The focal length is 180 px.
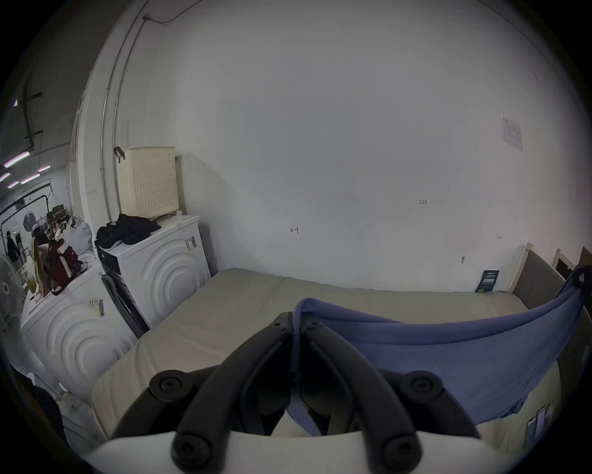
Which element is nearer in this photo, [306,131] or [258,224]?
[306,131]

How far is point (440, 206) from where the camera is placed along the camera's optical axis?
0.656 meters

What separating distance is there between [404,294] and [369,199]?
523 mm

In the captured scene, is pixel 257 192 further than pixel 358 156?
Yes

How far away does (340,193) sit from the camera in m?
0.797

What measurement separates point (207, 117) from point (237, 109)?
241 millimetres

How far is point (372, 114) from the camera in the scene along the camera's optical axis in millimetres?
615

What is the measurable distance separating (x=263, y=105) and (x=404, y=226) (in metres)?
0.946

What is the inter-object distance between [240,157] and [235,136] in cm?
13.6

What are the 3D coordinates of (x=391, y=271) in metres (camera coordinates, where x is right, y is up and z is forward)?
(0.509, -0.181, 0.844)

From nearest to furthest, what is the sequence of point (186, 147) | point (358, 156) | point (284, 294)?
1. point (358, 156)
2. point (284, 294)
3. point (186, 147)

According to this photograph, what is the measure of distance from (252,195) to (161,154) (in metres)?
0.696

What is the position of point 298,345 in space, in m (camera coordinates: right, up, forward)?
(0.001, -0.059, 0.085)

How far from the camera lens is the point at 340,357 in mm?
60

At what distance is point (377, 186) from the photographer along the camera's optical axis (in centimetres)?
73.1

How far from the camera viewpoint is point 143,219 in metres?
0.742

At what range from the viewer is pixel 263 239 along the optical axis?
102.4 cm

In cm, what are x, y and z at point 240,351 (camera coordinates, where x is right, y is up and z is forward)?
(-2.5, -5.1, 6.5)

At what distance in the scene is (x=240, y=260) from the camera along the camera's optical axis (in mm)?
1139

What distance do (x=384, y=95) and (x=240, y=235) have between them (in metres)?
1.113

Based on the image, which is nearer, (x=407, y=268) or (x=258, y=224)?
(x=407, y=268)

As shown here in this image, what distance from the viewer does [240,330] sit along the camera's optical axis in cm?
61.0

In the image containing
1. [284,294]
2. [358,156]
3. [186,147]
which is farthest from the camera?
[186,147]
